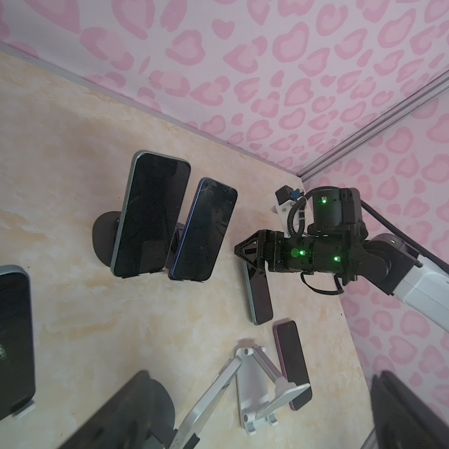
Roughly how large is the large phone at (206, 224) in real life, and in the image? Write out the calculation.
Physical size ~ 14.5 cm
Opposite edges: (188, 279), (220, 183)
Size in the image = sqrt((220 - 188)**2 + (279 - 183)**2) = 101 px
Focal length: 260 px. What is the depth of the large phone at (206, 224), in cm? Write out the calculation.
Depth = focal length * physical size / size in the image = 260 * 14.5 / 101 = 37.3 cm
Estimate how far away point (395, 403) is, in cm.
7.9
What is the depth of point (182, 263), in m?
0.39
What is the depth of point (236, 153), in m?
0.66
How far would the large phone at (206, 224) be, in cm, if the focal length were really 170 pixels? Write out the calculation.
Depth = focal length * physical size / size in the image = 170 * 14.5 / 101 = 24.4 cm
